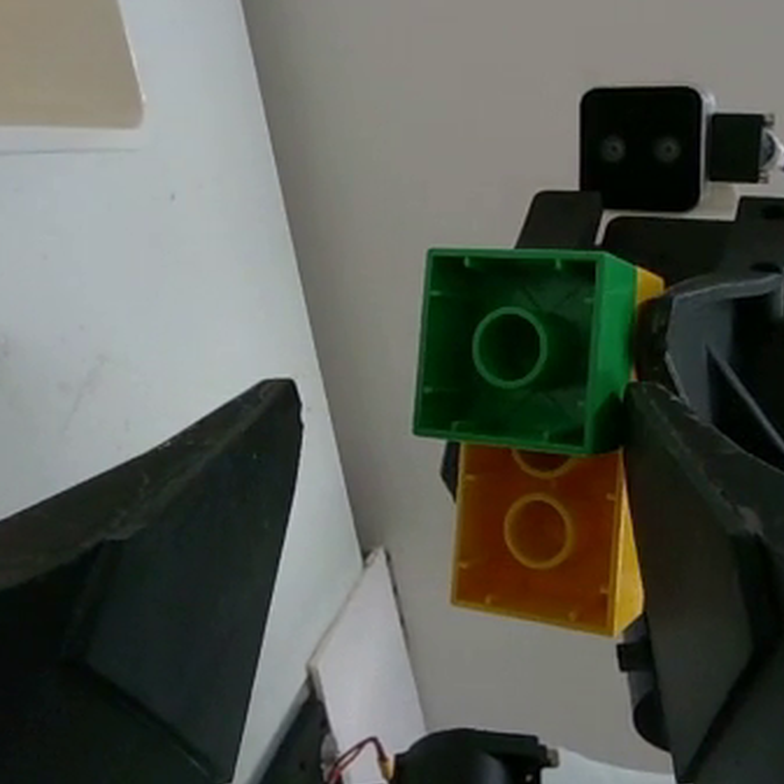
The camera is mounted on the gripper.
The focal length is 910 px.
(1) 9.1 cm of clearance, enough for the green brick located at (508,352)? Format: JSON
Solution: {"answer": true}
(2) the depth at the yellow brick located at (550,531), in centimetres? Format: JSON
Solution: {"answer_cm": 16.3}
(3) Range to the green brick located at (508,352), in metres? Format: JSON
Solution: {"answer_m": 0.158}
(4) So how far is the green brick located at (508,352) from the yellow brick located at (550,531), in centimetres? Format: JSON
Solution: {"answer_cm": 3.4}
